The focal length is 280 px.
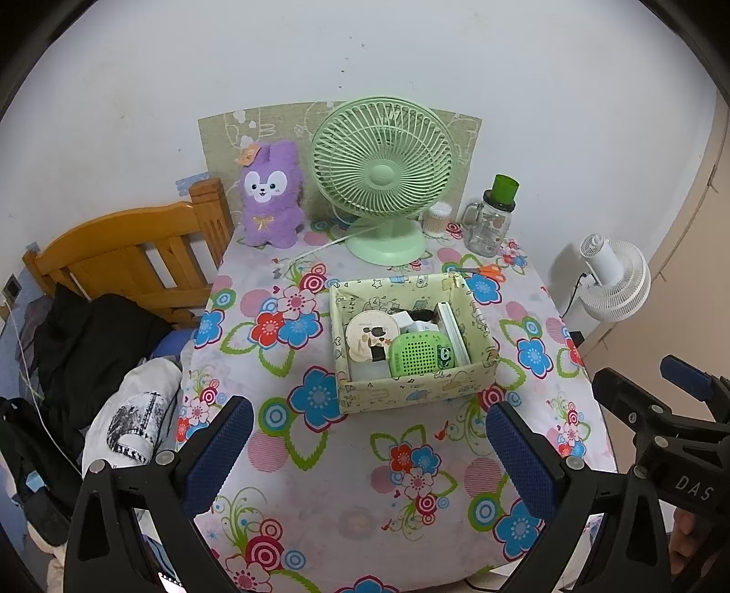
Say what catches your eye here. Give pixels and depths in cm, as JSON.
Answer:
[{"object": "box", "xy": [413, 389], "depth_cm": 31.3}, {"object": "flowered table", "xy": [329, 492], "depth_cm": 29.7}, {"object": "green speaker", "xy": [420, 353], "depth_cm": 36.4}]

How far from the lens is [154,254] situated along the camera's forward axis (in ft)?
1.99

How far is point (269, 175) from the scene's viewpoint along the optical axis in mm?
466

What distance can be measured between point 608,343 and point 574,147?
1.09m

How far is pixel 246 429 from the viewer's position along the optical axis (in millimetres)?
102

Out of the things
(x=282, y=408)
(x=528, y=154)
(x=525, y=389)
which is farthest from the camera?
(x=528, y=154)

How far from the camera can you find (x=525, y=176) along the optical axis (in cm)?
56.5

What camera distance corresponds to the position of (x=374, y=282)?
0.38m

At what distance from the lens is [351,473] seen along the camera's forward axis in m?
0.32

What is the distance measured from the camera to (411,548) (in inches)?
10.03

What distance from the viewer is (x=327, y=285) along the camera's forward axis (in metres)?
0.51

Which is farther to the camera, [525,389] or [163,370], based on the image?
[163,370]

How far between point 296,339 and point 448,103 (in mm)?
546

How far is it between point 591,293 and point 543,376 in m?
0.51

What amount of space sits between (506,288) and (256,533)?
0.61m

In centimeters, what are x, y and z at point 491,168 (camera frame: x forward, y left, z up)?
(55.2, -29.4, 35.9)

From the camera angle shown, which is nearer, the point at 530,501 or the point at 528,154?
the point at 530,501

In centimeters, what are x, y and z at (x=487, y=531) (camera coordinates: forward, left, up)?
(26.3, -15.7, -27.9)
